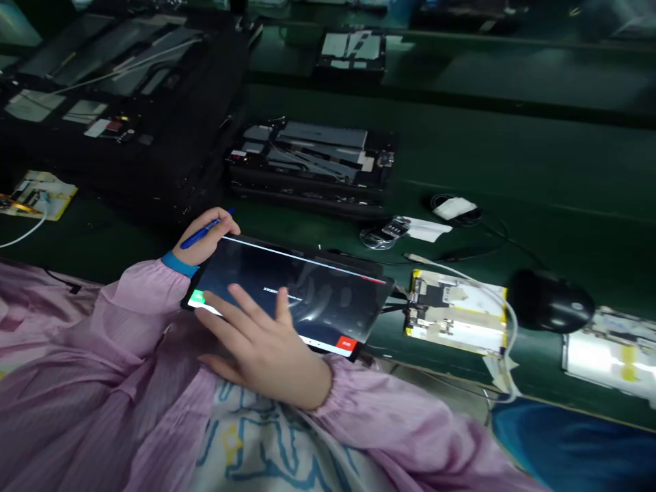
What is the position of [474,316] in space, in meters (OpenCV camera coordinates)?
(0.190, 0.136, 0.429)

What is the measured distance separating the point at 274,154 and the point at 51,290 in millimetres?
647

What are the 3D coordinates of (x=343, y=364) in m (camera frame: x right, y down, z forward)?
(0.014, 0.159, 0.247)

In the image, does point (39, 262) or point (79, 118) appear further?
point (39, 262)

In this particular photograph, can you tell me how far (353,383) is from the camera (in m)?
0.235

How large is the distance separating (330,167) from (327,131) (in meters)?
0.098

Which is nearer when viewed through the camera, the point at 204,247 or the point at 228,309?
the point at 228,309

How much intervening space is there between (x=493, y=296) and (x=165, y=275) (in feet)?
1.545

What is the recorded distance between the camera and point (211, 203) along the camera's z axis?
31.0 cm

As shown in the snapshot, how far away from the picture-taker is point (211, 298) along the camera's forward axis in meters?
0.203

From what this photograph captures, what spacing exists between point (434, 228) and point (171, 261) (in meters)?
0.403

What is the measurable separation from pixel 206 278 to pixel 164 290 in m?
0.060

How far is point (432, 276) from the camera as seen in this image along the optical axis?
43.0 centimetres

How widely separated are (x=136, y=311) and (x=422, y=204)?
0.515 metres

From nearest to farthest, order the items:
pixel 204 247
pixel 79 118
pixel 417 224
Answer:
1. pixel 79 118
2. pixel 204 247
3. pixel 417 224

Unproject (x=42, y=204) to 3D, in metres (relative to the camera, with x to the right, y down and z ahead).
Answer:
(-0.489, -0.104, 0.233)

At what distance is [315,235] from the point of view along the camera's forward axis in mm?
396

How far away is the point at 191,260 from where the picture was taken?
243 millimetres

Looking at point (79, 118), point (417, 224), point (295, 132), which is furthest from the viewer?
point (417, 224)

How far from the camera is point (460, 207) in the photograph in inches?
18.75

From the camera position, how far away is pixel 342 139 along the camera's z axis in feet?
1.308

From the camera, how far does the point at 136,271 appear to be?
0.211m

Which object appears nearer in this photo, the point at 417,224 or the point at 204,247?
the point at 204,247
